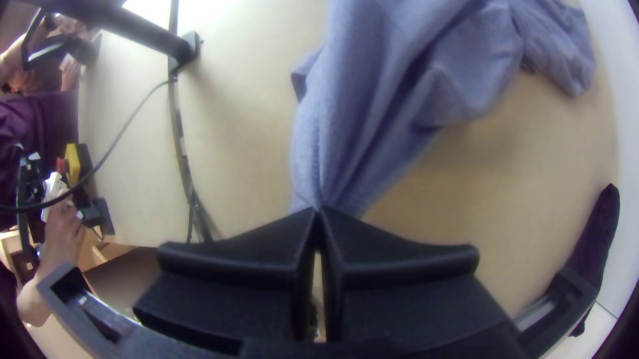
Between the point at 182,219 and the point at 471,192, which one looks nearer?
the point at 471,192

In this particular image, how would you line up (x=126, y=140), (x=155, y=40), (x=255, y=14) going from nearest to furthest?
(x=155, y=40), (x=255, y=14), (x=126, y=140)

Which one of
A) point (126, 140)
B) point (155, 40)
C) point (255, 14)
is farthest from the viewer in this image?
point (126, 140)

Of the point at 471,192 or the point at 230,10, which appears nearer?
the point at 471,192

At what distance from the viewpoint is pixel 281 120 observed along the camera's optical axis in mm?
224

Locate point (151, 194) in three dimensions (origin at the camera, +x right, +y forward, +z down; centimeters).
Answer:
(-24.2, 25.9, 6.0)

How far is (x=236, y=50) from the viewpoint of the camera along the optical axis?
0.229m

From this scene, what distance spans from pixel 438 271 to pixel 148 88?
14.50 inches

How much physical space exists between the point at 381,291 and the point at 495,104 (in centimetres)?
24.2

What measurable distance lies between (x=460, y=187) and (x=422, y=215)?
0.163ft

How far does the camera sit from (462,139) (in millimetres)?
197

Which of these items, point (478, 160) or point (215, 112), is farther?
point (215, 112)

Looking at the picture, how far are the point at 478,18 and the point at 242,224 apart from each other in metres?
0.355

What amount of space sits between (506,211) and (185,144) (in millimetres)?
388

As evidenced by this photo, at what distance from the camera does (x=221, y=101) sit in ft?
0.767

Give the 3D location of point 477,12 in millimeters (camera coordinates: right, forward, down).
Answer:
(176, 173, -156)

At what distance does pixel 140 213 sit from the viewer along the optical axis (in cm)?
26.6

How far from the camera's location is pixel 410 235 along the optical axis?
20.9cm

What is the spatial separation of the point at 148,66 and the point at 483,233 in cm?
49.5

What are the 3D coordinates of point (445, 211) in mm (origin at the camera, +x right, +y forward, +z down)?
(127, 202, 60)

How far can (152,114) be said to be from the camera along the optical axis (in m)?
0.253

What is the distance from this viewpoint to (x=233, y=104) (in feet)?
0.759

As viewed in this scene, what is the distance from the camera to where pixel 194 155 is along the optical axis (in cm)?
24.2
